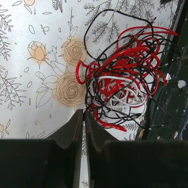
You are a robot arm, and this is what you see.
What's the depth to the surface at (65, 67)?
Maybe 16.7 centimeters.
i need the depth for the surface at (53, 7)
Roughly 14.8 centimeters from the viewpoint.
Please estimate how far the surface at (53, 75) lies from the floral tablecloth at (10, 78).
The distance is about 4.3 centimeters.
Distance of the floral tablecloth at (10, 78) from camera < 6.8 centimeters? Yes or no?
no
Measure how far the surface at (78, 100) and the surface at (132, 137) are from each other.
Close to 10.2 centimeters.
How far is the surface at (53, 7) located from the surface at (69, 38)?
~3.2 centimeters
